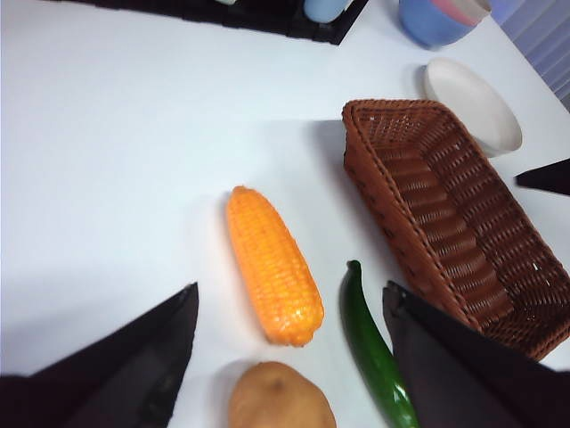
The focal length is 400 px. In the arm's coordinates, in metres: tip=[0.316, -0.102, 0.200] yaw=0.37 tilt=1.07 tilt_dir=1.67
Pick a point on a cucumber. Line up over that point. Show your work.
Cucumber: pixel (374, 349)
Going straight down, the gripper lands at: (173, 409)
Error right in the picture ≈ 0.138 m
Error up in the picture ≈ 0.046 m
Picture right, in the arm's axes = (cos(yaw), sin(yaw)) = (cos(0.37), sin(0.37)) = (0.932, 0.362)
Picture up, in the arm's axes = (-sin(yaw), cos(yaw)) = (-0.362, 0.932)
Move = error right × picture right + error up × picture up = 0.138 × (0.932, 0.362) + 0.046 × (-0.362, 0.932) = (0.112, 0.093) m
Goal = tip + move = (0.316, -0.102) + (0.112, 0.093) = (0.428, -0.009) m
Distance to move = √(0.112² + 0.093²) = 0.146 m
Already lined up (within 0.02 m)? 0.146 ≥ 0.02, so no
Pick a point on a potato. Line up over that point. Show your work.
Potato: pixel (280, 396)
Going straight down, the gripper lands at: (173, 409)
Error right in the picture ≈ 0.046 m
Error up in the picture ≈ -0.003 m
Picture right, in the arm's axes = (cos(yaw), sin(yaw)) = (cos(0.37), sin(0.37)) = (0.932, 0.362)
Picture up, in the arm's axes = (-sin(yaw), cos(yaw)) = (-0.362, 0.932)
Move = error right × picture right + error up × picture up = 0.046 × (0.932, 0.362) + (-0.003) × (-0.362, 0.932) = (0.044, 0.014) m
Goal = tip + move = (0.316, -0.102) + (0.044, 0.014) = (0.360, -0.088) m
Distance to move = √(0.044² + 0.014²) = 0.046 m
Already lined up (within 0.02 m)? 0.046 ≥ 0.02, so no
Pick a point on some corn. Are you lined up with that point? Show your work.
Corn: pixel (272, 264)
Going straight down, the gripper lands at: (173, 409)
Error right in the picture ≈ 0.039 m
Error up in the picture ≈ 0.082 m
Picture right, in the arm's axes = (cos(yaw), sin(yaw)) = (cos(0.37), sin(0.37)) = (0.932, 0.362)
Picture up, in the arm's axes = (-sin(yaw), cos(yaw)) = (-0.362, 0.932)
Move = error right × picture right + error up × picture up = 0.039 × (0.932, 0.362) + 0.082 × (-0.362, 0.932) = (0.007, 0.091) m
Goal = tip + move = (0.316, -0.102) + (0.007, 0.091) = (0.323, -0.011) m
Distance to move = √(0.007² + 0.091²) = 0.091 m
Lined up (within 0.02 m)? 0.091 ≥ 0.02, so no
